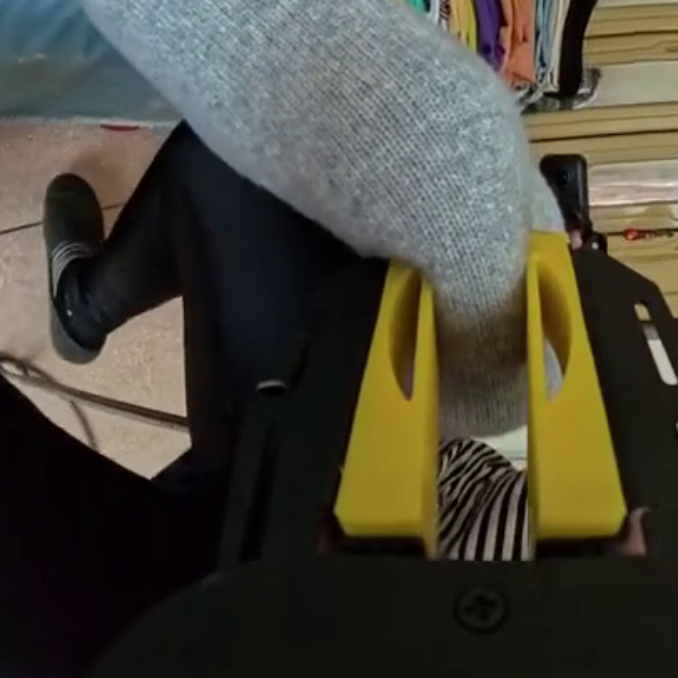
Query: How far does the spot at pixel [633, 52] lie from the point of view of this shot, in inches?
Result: Depth: 35 inches.
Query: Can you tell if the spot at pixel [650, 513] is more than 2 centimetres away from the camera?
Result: yes
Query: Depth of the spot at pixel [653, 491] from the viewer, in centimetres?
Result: Looks like 6 centimetres.
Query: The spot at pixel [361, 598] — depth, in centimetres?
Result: It's about 6 centimetres away.
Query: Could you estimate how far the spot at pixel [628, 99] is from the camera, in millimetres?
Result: I'd estimate 943 millimetres.
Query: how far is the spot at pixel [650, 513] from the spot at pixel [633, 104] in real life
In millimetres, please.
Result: The distance is about 1296 millimetres.
